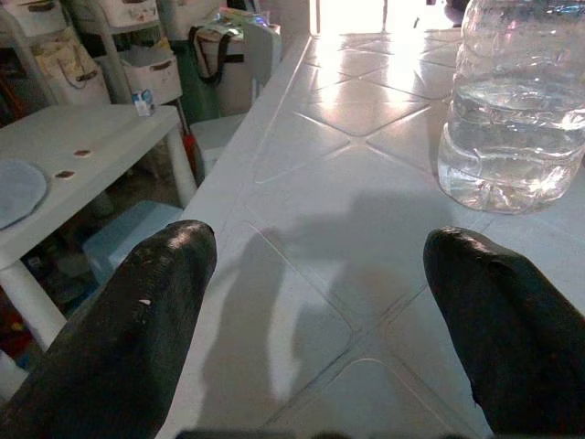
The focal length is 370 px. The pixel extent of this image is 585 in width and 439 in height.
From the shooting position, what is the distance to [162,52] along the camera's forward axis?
1.379 metres

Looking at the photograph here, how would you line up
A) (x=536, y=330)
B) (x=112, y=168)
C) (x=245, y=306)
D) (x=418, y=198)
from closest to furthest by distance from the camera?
(x=536, y=330)
(x=245, y=306)
(x=418, y=198)
(x=112, y=168)

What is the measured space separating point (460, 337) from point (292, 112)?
0.890ft

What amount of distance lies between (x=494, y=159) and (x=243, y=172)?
0.463 ft

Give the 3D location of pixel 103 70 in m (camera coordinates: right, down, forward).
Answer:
(-0.698, -0.543, 1.351)

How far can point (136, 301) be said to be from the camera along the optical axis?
0.063 meters

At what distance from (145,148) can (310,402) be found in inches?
37.77

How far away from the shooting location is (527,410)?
6.3 cm

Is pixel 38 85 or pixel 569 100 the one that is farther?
pixel 38 85

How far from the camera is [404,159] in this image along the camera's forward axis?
0.776 ft

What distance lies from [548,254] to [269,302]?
0.121 meters

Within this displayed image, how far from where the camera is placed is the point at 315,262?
16.4cm

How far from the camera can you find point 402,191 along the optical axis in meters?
0.205

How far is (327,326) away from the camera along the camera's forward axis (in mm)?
135

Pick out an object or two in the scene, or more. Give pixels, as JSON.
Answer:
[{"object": "water bottle", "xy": [517, 111]}]

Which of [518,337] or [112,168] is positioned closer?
[518,337]

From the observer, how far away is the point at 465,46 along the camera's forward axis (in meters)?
0.155

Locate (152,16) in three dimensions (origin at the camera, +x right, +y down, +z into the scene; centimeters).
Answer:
(-50.2, -71.8, 130.2)
